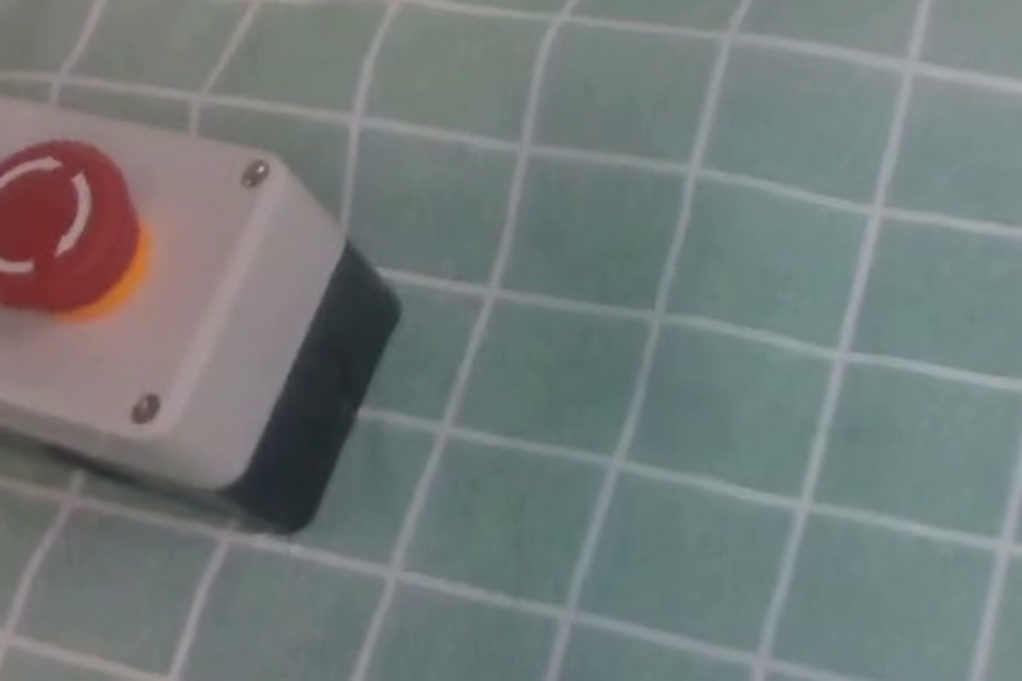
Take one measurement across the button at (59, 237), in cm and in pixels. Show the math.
True size ≈ 3.8 cm
Edge pixels: (59, 141), (59, 313)
Size in pixels = 313 − 141 = 172 px
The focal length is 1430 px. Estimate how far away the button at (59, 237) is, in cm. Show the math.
Depth = focal length × true size / size in pixels = 1430 × 3.8 / 172 = 31.6 cm
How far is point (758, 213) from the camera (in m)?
0.38
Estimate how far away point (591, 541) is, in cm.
35.3
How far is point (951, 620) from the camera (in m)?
0.33
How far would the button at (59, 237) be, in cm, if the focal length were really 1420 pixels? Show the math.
Depth = focal length × true size / size in pixels = 1420 × 3.8 / 172 = 31.4 cm
